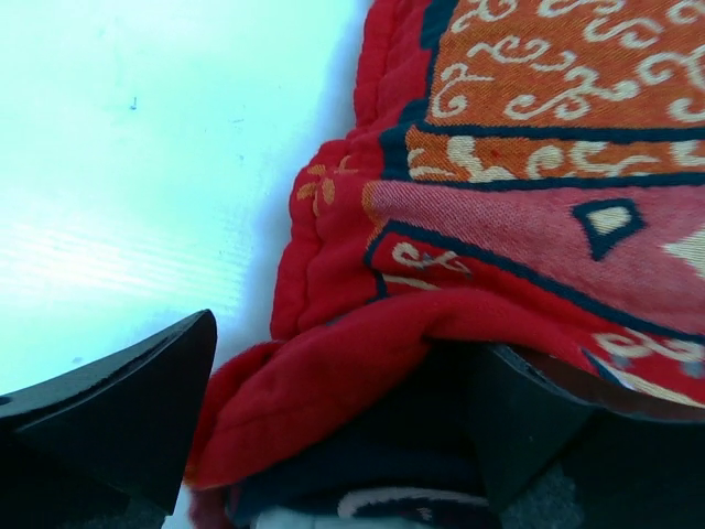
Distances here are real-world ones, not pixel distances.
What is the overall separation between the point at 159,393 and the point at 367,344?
0.185 ft

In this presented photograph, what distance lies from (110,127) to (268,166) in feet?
0.29

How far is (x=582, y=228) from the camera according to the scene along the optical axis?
13.1cm

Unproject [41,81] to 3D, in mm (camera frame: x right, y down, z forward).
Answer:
(-165, -101, 229)

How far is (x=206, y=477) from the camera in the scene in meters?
0.15

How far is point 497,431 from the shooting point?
0.11m

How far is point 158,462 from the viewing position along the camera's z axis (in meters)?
0.10

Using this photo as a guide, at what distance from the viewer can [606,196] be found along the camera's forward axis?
134 millimetres

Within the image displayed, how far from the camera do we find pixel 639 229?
0.13 m

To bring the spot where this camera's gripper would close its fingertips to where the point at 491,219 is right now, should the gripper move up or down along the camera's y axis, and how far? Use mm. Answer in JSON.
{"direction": "up", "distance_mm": 33}

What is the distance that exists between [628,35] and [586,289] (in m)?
0.09

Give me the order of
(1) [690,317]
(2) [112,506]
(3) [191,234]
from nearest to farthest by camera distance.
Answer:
(2) [112,506] → (1) [690,317] → (3) [191,234]

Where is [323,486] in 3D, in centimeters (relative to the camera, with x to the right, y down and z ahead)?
(-0.9, 7.4, 14.7)

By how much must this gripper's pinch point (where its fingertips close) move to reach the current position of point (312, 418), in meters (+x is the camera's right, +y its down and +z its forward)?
(-0.007, 0.031, -0.010)

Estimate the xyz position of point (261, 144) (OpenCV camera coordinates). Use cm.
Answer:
(-5.6, -7.8, 27.3)

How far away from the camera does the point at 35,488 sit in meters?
0.07

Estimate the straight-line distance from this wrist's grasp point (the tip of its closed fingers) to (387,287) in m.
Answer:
0.03

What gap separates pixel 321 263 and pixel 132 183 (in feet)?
0.43

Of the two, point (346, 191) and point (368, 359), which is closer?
point (368, 359)

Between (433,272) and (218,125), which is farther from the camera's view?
(218,125)

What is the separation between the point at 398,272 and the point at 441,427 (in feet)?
0.18

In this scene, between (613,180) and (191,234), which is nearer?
(613,180)

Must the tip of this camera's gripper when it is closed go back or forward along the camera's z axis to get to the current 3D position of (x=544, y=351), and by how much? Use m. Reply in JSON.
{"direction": "back", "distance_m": 0.043}

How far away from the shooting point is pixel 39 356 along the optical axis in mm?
218

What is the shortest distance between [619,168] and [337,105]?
0.20 metres

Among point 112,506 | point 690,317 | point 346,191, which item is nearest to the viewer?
point 112,506

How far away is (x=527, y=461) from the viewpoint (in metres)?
0.09
